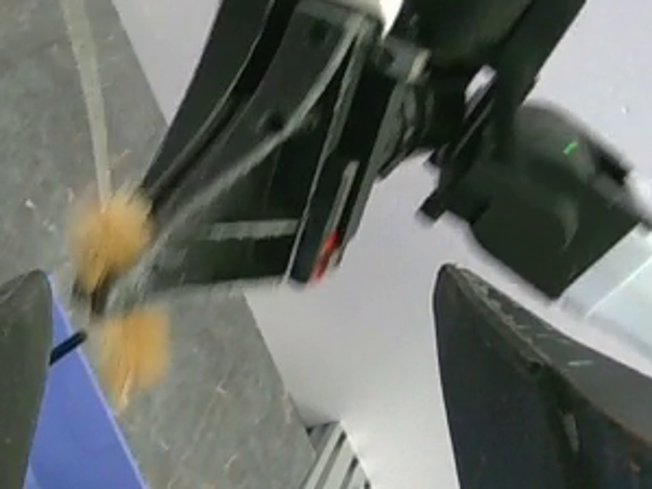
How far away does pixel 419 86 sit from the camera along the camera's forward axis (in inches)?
13.38

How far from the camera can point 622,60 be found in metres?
0.707

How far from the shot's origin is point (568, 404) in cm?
9.2

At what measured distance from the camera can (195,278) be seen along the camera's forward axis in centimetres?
28.5

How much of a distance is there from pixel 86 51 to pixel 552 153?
18.03 inches

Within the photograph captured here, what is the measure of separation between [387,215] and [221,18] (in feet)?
1.726

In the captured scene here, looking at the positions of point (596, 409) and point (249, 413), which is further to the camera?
point (249, 413)

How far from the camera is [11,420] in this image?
12.6cm

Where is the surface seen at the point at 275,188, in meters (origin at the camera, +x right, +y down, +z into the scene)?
(-0.018, -0.020, 0.301)

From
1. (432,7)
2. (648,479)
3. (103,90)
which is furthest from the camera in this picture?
(103,90)

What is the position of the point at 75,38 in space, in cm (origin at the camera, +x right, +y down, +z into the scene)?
(-20.7, -16.9, 67.9)

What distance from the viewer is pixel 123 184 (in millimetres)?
677

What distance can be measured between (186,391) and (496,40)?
0.420 meters

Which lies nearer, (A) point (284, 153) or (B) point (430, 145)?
(A) point (284, 153)

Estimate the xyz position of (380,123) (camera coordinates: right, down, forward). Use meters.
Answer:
(0.018, -0.042, 0.298)

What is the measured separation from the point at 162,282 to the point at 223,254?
0.028m

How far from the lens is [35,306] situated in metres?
0.140

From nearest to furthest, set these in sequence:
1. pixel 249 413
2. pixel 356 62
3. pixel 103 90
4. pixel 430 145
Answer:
pixel 356 62 < pixel 430 145 < pixel 103 90 < pixel 249 413

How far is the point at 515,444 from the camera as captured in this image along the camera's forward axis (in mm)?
110

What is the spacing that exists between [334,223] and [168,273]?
0.066 meters

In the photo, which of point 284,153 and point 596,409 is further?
point 284,153

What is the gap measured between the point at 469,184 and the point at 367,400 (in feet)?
1.814

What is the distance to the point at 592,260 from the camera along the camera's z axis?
1.229ft
